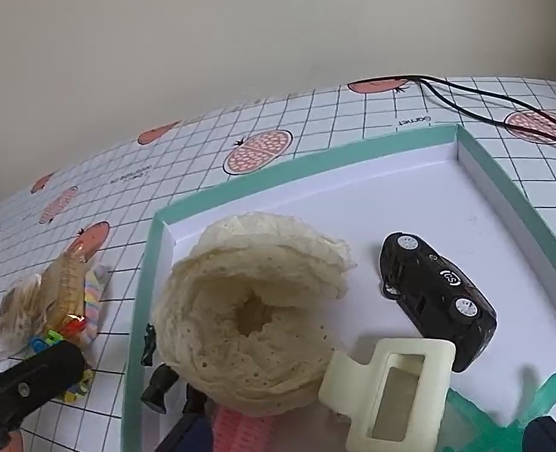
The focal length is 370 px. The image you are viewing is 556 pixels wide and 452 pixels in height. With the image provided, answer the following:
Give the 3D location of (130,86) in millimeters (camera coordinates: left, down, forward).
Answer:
(225, -213, 501)

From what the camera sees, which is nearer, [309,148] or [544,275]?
[544,275]

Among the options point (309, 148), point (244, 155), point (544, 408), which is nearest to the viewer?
point (544, 408)

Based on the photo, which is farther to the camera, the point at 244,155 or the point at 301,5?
the point at 301,5

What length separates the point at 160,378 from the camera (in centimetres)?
17.2

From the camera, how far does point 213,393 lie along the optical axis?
138 millimetres

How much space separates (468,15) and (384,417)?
43.0 cm

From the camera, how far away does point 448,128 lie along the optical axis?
242 millimetres

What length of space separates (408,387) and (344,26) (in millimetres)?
407

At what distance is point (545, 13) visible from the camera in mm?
306

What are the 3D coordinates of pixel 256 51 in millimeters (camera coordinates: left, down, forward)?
(37, -224, 442)

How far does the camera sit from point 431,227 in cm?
21.5

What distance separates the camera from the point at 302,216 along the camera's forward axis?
258 millimetres

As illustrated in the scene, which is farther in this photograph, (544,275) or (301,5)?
(301,5)

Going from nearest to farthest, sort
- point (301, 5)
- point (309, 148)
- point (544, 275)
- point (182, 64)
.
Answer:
point (544, 275)
point (309, 148)
point (301, 5)
point (182, 64)

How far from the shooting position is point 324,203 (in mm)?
260

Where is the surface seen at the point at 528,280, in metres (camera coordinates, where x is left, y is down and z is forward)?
(-0.133, 0.025, 0.166)

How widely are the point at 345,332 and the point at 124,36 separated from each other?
0.501 m

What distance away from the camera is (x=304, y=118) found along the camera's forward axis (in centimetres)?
37.5

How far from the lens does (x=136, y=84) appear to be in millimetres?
497

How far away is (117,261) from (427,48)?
40.0 centimetres

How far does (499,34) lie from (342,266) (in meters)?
0.378

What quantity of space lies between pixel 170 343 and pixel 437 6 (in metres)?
0.426
